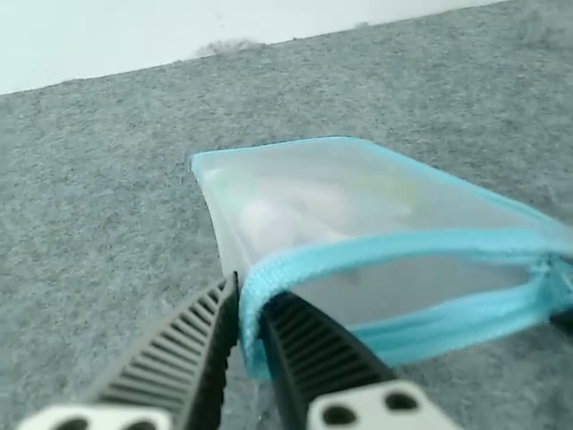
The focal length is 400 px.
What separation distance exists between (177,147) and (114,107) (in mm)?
91

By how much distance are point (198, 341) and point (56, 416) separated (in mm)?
33

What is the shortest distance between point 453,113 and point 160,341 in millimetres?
320

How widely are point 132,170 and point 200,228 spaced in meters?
0.086

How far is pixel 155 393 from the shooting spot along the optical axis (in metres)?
0.080

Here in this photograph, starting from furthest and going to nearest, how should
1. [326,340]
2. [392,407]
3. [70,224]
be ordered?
[70,224] → [326,340] → [392,407]

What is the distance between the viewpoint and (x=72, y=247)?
0.886ft

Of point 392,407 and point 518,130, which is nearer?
point 392,407

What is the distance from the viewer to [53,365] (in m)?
0.216

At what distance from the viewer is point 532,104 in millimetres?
339

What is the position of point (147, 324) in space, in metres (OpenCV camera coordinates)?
(-0.078, 0.061, 0.229)

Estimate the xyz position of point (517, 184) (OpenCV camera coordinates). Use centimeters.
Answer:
(16.4, -2.3, 28.6)

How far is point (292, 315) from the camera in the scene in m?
0.107

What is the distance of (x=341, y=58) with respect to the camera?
41.0 cm

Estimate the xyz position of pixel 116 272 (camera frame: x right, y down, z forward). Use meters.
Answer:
(-0.106, 0.035, 0.254)

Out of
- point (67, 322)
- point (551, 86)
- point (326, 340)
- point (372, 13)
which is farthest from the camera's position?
point (372, 13)

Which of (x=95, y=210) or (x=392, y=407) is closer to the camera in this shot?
(x=392, y=407)

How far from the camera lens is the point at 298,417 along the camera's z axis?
77 mm

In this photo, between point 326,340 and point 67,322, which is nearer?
point 326,340

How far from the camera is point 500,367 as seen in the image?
0.695ft

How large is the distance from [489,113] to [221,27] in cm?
28.0

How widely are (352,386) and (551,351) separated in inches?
7.46

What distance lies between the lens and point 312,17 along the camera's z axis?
0.453 metres
